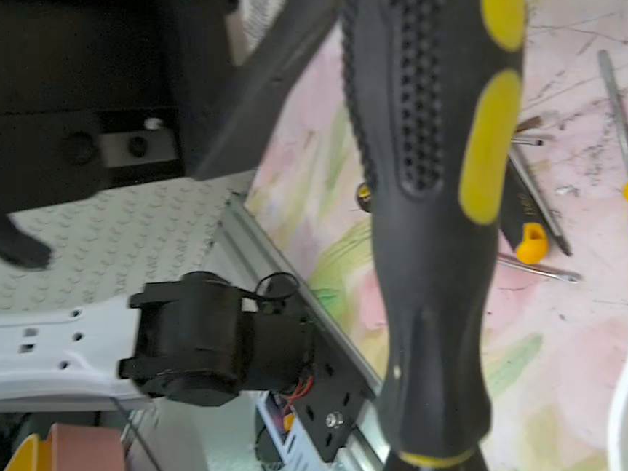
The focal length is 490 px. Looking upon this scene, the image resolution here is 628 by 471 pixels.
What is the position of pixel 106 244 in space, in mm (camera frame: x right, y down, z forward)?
(-254, 6, 714)

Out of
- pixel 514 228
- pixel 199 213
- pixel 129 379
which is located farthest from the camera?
pixel 199 213

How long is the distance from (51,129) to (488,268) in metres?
0.110

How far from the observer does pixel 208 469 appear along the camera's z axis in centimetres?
61.2

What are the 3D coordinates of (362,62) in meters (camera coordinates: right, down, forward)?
(0.006, -0.021, 0.062)

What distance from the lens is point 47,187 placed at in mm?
132

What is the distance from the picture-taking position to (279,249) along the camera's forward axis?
59.4 cm

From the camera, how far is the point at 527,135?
32.3 cm

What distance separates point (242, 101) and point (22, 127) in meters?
0.048

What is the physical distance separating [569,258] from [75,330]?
352 millimetres

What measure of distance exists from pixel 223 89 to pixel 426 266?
95 millimetres

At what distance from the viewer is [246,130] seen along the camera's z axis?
13.2 cm

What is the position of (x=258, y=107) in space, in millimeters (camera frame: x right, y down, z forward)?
(-12, -29, 122)

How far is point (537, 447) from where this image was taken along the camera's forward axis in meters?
0.283

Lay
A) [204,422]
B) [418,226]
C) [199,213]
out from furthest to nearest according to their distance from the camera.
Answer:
[199,213]
[204,422]
[418,226]

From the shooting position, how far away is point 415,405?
0.240 feet

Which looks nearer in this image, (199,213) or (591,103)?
(591,103)

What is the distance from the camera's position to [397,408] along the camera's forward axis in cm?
7.6

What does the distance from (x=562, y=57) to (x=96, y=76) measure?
0.965 ft

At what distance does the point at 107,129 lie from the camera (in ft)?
0.485

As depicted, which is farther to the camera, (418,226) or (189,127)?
(189,127)

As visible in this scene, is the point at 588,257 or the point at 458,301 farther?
the point at 588,257

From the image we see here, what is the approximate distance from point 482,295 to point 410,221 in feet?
0.052
